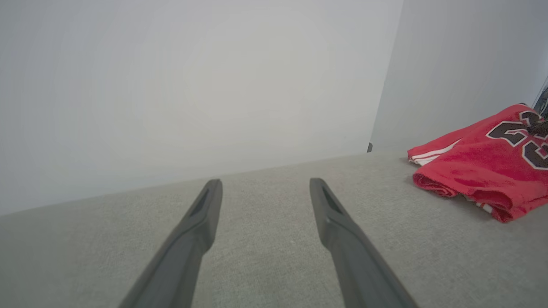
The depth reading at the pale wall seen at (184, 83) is 0.49 m.
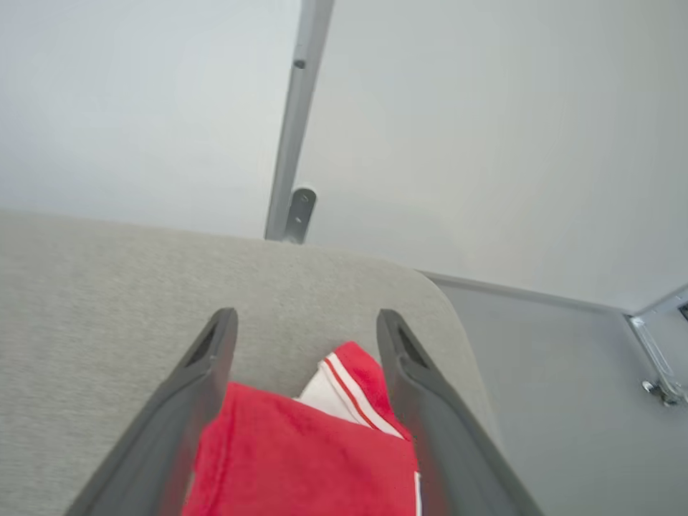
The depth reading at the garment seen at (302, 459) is 0.23 m.
